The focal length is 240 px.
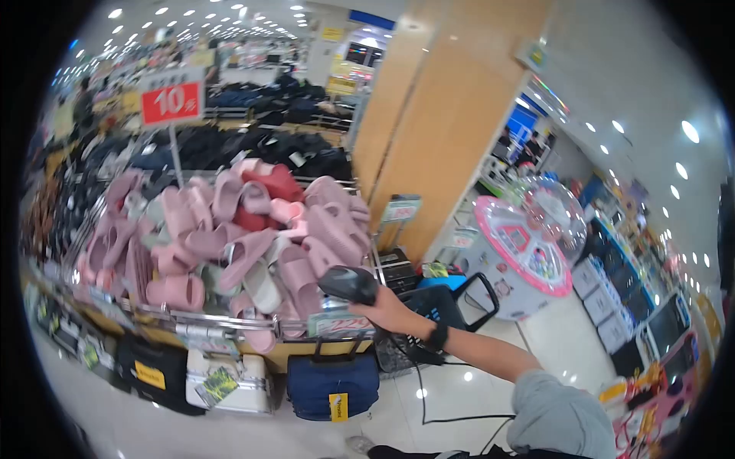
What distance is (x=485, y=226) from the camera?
171.2cm

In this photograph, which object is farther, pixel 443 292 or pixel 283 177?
pixel 443 292

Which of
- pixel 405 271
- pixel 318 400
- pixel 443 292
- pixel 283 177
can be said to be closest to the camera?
pixel 318 400

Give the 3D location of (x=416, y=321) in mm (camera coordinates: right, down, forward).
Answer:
(66, 141, 373)

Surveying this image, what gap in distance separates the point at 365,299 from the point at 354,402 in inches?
29.84

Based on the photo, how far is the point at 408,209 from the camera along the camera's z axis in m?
1.141

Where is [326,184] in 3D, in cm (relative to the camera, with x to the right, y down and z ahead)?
(-22.1, -22.9, 100.1)

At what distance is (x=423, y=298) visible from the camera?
4.332 feet

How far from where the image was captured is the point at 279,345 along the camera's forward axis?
2.696 ft

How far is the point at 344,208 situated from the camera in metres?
0.876

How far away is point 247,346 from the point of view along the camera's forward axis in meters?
0.724

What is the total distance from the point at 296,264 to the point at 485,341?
52.3 centimetres

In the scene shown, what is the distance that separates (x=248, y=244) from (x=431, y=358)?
534 mm

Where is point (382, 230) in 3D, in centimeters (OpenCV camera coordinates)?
(2.8, -3.1, 122.7)

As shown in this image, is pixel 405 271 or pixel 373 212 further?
pixel 405 271

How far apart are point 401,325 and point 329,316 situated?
230mm

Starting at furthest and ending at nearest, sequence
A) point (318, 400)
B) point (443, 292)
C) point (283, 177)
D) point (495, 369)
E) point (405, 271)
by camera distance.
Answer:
point (405, 271) → point (443, 292) → point (283, 177) → point (318, 400) → point (495, 369)

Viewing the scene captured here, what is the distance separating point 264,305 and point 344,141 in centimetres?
140.0

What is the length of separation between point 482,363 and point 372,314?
21.2 cm

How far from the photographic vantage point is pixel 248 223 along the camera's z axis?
2.479ft

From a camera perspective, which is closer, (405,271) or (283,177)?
(283,177)

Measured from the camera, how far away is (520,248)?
5.285ft

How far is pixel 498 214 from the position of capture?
1.985m
